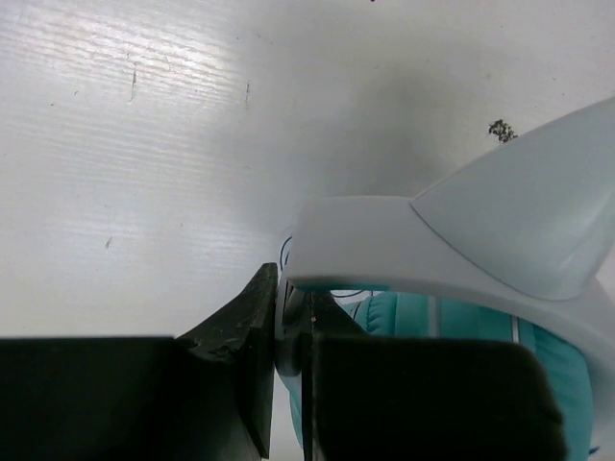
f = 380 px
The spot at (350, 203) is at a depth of 4.0 inches.
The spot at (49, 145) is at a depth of 8.7 inches.
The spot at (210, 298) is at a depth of 10.9 inches.
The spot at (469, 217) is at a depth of 3.8 inches.
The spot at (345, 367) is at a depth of 1.4 inches.
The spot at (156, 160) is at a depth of 9.1 inches.
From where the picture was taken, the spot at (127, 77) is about 8.3 inches away.
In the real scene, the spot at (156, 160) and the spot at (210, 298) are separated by 4.1 inches, point to point.
